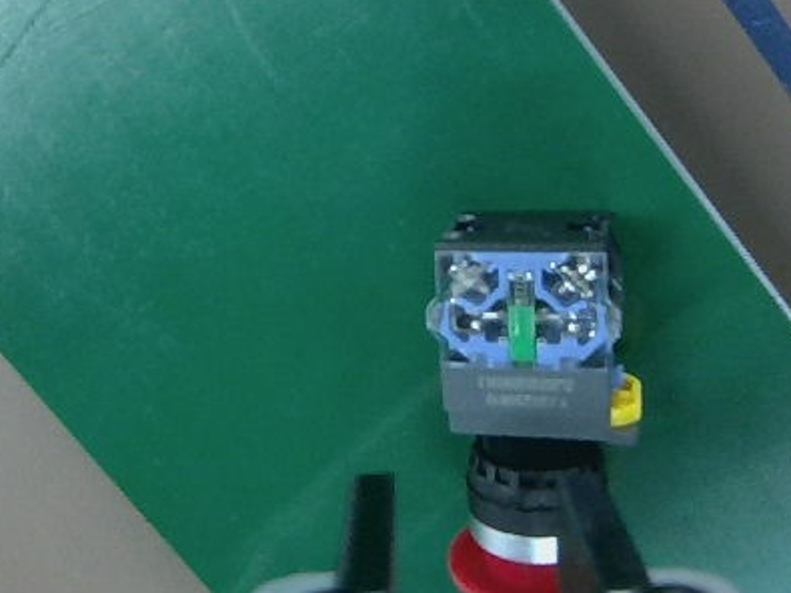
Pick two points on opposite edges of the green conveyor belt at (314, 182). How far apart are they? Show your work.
Actual size ~ 14.5 cm
Edges: (41, 391), (550, 3)
Size in pixels = sqrt((550 - 41)**2 + (391 - 3)**2) = 640 px
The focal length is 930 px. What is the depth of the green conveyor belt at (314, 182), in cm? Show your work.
Depth = focal length * actual size / size in pixels = 930 * 14.5 / 640 = 21.1 cm
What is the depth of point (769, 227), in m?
0.263
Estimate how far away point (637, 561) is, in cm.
12.7
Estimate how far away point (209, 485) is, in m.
0.219
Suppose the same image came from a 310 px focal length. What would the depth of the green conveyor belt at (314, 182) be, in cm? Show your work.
Depth = focal length * actual size / size in pixels = 310 * 14.5 / 640 = 7.0 cm
